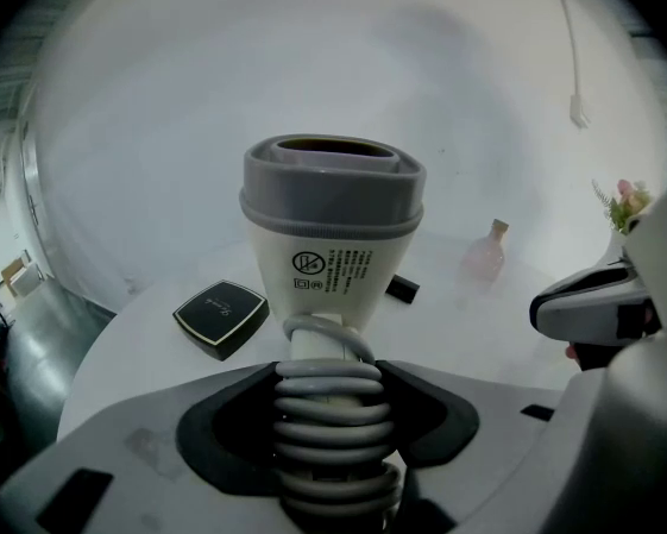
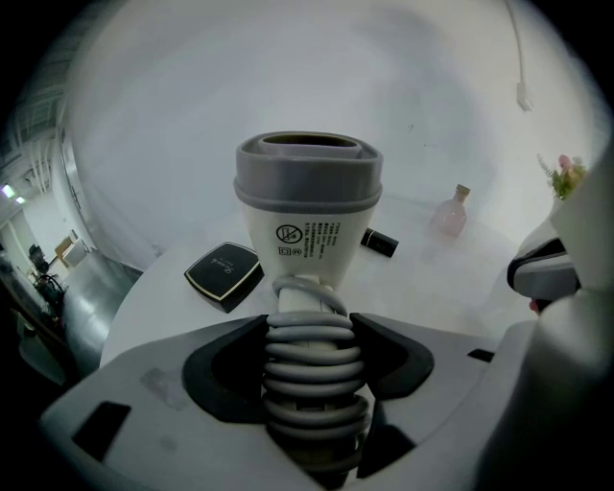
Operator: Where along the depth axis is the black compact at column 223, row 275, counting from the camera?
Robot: 4.5 inches
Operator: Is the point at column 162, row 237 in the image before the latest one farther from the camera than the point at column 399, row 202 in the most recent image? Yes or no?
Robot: yes
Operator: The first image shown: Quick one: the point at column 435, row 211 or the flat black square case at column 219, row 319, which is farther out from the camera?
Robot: the point at column 435, row 211
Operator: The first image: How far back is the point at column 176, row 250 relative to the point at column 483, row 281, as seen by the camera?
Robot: 8.7 inches
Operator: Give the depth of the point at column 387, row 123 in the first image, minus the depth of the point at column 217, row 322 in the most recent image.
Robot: 9.0 inches
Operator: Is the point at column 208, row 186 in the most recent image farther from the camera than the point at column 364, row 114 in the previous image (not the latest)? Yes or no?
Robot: yes
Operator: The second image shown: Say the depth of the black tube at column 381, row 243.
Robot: 6.8 inches
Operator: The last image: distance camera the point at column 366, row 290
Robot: 5.2 inches
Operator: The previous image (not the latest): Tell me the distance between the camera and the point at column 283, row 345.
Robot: 5.1 inches
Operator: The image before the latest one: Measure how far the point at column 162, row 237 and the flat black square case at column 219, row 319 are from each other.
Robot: 24.5 inches
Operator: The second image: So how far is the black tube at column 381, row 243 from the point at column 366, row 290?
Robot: 2.8 inches
